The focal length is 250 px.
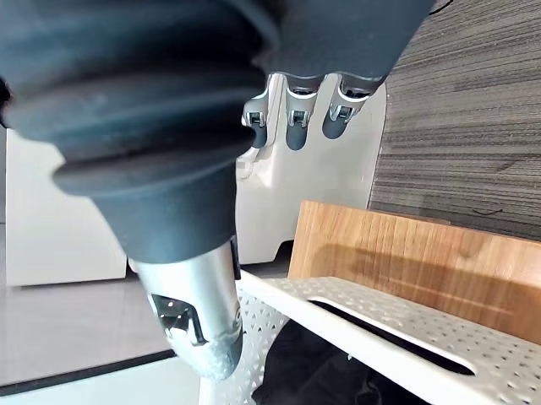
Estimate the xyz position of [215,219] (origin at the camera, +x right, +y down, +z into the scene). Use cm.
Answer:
(-1.2, 0.2, 6.5)

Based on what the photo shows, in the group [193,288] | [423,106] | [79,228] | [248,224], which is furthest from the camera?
[423,106]

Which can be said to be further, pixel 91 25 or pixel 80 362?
pixel 80 362

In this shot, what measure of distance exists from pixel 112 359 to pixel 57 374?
4.6 centimetres

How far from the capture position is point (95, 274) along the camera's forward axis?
369mm

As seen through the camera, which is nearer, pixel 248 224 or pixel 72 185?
pixel 72 185

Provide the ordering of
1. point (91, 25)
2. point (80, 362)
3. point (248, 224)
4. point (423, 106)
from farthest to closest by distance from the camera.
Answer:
point (423, 106) → point (248, 224) → point (80, 362) → point (91, 25)

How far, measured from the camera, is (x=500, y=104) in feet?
1.769

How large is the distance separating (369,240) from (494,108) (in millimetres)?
511

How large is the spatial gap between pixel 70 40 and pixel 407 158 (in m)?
0.788

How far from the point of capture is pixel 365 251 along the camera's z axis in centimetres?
31.3

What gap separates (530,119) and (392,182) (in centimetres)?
30.2

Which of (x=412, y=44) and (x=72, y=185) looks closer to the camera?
(x=72, y=185)

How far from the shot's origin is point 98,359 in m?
0.258

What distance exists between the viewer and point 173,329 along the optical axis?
8.5 centimetres

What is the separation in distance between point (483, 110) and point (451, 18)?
0.253 meters

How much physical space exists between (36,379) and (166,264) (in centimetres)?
27.3

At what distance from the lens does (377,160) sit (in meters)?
0.768

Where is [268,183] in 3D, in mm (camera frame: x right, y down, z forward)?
(10, -57, 516)

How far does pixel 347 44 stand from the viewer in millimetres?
64

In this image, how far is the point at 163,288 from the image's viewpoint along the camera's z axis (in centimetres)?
7.1

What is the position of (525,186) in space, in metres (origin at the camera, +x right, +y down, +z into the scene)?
(0.523, -0.049, 0.504)

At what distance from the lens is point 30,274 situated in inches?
12.88
